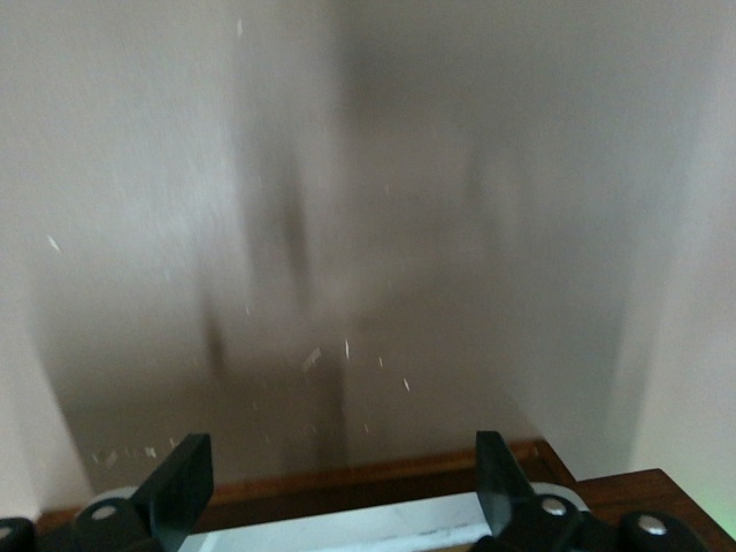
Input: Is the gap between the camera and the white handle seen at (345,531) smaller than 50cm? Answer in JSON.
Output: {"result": true}
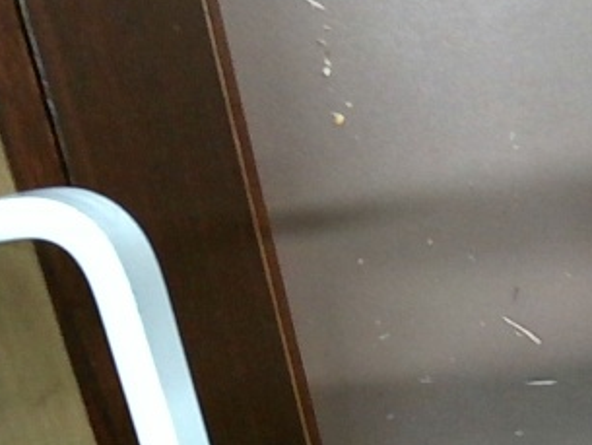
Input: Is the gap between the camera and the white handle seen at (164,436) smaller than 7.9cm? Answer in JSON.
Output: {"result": false}
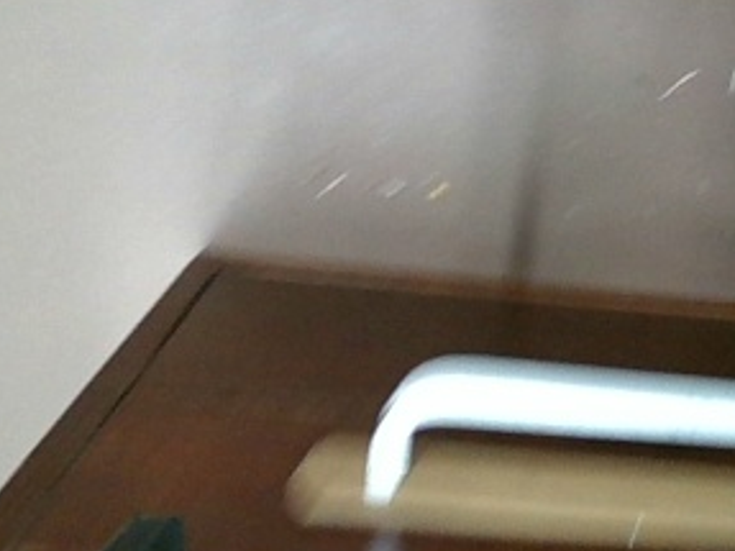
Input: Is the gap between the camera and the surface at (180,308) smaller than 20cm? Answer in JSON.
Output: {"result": false}
